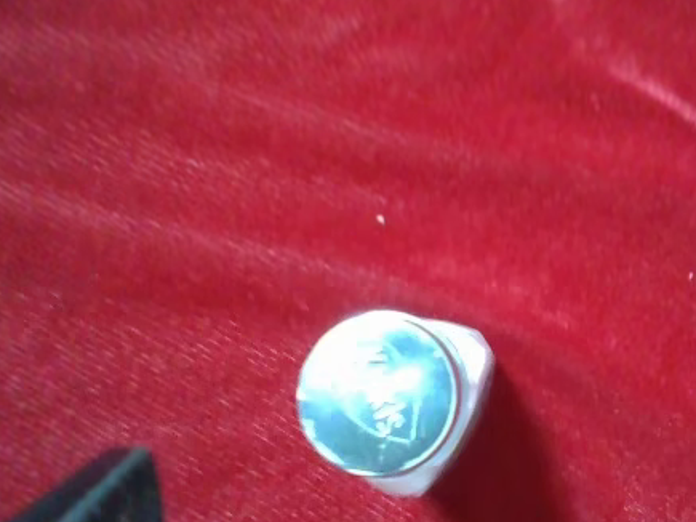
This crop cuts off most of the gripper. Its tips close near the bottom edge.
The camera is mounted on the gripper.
the silver cap observed depth - 18.5 cm
lateral correction for the silver cap - Left
